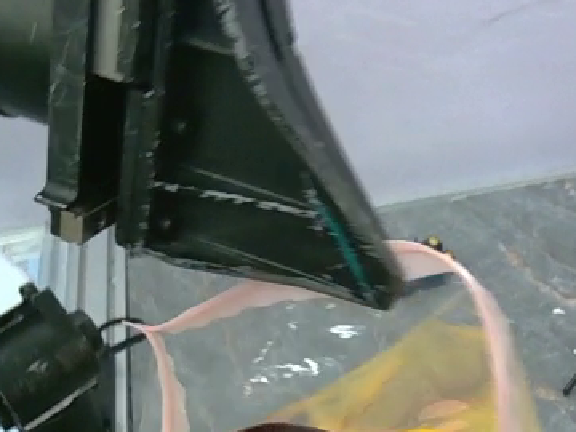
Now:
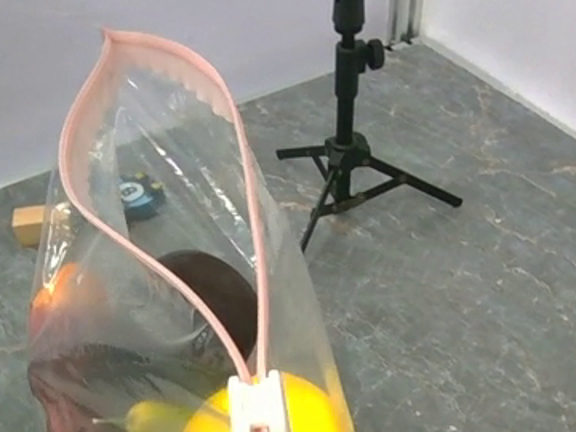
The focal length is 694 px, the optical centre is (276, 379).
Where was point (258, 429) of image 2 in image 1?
moved
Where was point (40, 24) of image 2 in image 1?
[373, 78]
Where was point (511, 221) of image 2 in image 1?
out of view
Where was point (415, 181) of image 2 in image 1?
out of view
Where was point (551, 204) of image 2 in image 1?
out of view
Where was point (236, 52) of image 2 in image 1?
[555, 123]
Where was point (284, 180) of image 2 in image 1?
out of view
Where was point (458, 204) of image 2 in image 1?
out of view
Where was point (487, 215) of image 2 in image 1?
out of view
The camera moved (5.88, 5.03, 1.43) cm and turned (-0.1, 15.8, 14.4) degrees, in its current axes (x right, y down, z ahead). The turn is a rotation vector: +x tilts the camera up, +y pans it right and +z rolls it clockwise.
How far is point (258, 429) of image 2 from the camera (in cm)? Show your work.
Match in image 1: it moved, so can't triangulate
Depth by eye ≈ 11.7 cm
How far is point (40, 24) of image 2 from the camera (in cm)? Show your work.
Match in image 1: (373, 78)
Lens distortion: small
Corrected for the turn = (373, 78) rotated by (0.1, -15.8, -14.4) degrees = (103, 82)
Disparity in x = 103 - 40 = 63 px
Pixels from centre = 103 - 276 = -173 px
Depth = (focal length * move right - pixels from centre * move ahead) / disparity = (694 * 5.88 - (-173) * 1.43) / 63 = (4080.72 - (-247.39)) / 63 = 4328.11 / 63 = 68.7 cm
